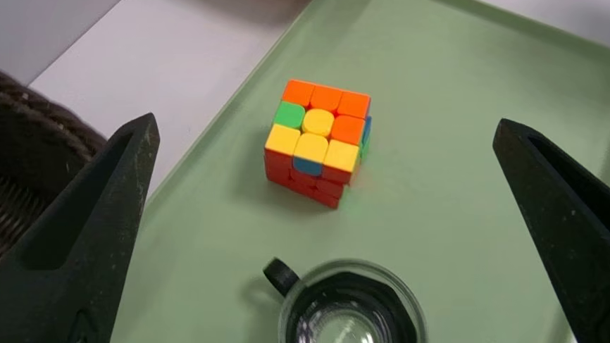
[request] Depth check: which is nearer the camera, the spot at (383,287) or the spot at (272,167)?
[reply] In this photo, of the spot at (383,287) and the spot at (272,167), the one closer to the camera is the spot at (383,287).
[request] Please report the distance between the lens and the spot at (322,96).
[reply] The camera sees the spot at (322,96) at a depth of 0.289 meters.
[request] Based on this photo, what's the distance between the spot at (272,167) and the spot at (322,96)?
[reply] The distance of the spot at (272,167) from the spot at (322,96) is about 0.057 meters.
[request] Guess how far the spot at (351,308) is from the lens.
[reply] The distance between the lens and the spot at (351,308) is 0.271 meters.
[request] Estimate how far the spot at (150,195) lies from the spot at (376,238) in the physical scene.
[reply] The direct distance between the spot at (376,238) and the spot at (150,195) works out to 0.157 meters.
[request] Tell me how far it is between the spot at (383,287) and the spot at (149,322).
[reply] Between the spot at (383,287) and the spot at (149,322), the distance is 0.146 meters.
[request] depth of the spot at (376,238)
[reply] From where the picture was taken, the spot at (376,238) is about 0.305 meters away.
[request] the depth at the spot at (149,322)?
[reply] The picture puts the spot at (149,322) at a depth of 0.283 meters.
